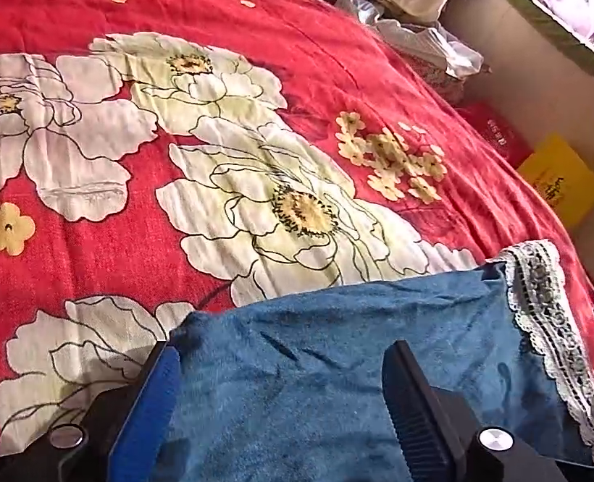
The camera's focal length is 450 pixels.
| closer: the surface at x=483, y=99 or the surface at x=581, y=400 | the surface at x=581, y=400 |
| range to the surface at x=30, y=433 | 12.8 centimetres |
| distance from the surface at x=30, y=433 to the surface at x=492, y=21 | 193.9 centimetres |
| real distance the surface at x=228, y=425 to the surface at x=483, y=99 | 176.1 centimetres |
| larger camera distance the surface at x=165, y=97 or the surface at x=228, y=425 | the surface at x=165, y=97 |
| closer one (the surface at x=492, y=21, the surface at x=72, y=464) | the surface at x=72, y=464 |
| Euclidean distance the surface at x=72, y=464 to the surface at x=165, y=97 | 26.5 centimetres |
